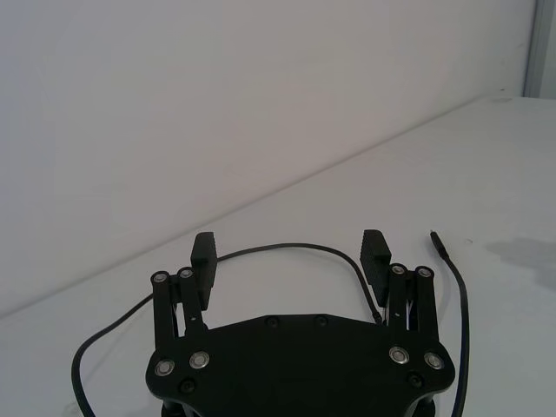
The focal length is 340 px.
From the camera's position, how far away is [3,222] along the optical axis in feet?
1.000

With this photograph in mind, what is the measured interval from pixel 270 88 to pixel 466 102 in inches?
18.75

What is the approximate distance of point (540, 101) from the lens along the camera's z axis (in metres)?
0.658

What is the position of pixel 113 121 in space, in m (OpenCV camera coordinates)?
(-0.162, -0.080, 0.331)

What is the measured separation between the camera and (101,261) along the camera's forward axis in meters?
0.370

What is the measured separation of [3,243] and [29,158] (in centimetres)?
8.3

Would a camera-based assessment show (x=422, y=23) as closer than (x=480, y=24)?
Yes

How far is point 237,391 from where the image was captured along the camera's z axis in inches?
3.57

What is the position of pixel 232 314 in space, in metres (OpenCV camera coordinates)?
(-0.041, 0.096, 0.295)

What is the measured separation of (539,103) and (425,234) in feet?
1.661

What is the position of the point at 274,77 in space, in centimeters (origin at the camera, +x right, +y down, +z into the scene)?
(-0.7, -15.4, 41.9)

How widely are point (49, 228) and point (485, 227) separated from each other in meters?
0.431

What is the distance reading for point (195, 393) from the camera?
0.091 m

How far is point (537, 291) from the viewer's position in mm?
266

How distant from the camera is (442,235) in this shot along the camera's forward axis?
0.340 metres

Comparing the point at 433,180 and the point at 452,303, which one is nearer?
the point at 452,303

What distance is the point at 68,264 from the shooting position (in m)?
0.351

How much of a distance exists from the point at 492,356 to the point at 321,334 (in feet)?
0.605

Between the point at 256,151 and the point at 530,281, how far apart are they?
0.314 meters

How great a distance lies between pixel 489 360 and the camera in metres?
0.222

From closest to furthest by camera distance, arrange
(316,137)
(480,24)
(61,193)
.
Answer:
(61,193) < (316,137) < (480,24)

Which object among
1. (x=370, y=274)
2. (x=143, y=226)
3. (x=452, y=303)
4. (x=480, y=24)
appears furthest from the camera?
(x=480, y=24)

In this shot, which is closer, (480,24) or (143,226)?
(143,226)
